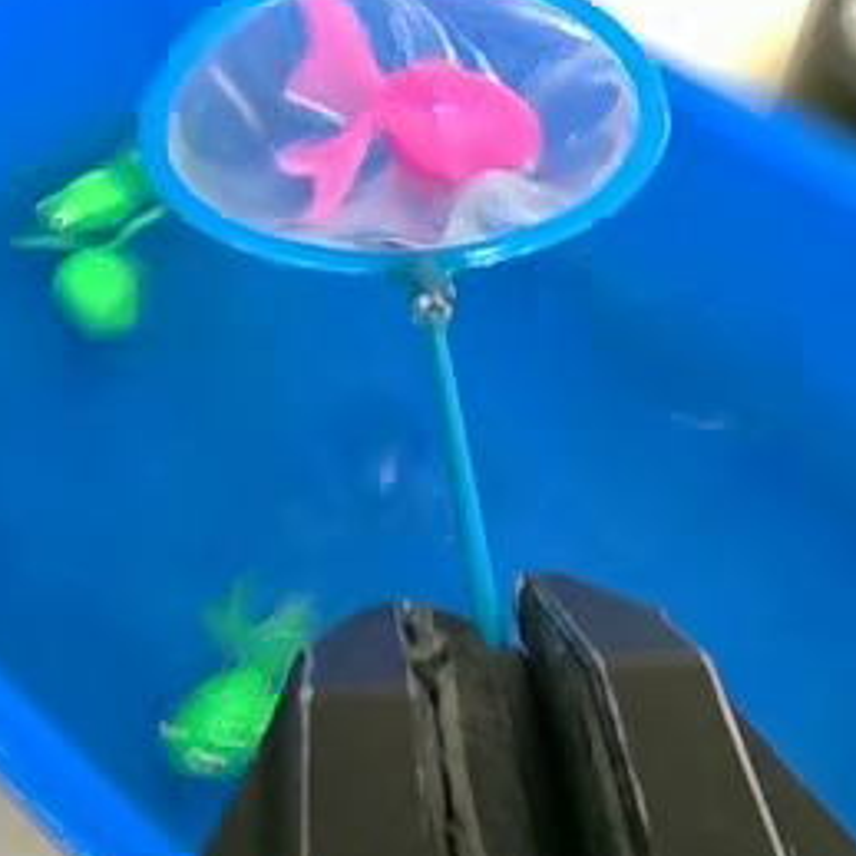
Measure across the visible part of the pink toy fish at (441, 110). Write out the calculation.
True size ≈ 3.7 cm
Opposite edges: (294, 97), (538, 120)
Size in the image = √((538 - 294)² + (120 - 97)²) = 245 px
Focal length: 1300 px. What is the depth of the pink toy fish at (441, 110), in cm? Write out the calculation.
Distance from the camera = focal length × true size / size in the image = 1300 × 3.7 / 245 = 19.6 cm
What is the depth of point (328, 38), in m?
0.20
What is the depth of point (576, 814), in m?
0.07
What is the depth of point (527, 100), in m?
0.20
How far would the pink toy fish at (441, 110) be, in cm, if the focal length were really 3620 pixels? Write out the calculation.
Distance from the camera = focal length × true size / size in the image = 3620 × 3.7 / 245 = 54.7 cm
